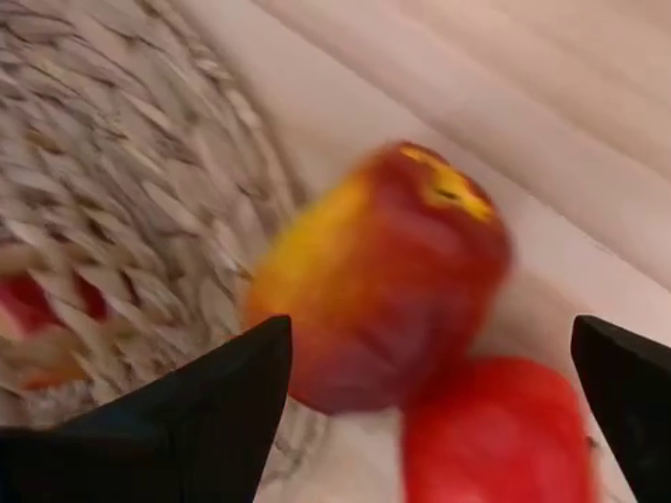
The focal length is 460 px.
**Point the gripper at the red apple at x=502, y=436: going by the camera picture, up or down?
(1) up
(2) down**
(2) down

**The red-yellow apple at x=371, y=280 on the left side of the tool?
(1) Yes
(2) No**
(1) Yes

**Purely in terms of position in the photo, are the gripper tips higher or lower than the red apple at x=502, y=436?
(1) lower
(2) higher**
(2) higher

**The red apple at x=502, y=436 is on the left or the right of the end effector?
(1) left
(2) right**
(2) right

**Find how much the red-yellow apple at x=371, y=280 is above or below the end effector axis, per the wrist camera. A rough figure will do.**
Up by 6 mm.

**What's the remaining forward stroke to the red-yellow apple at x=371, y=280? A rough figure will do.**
17 mm.

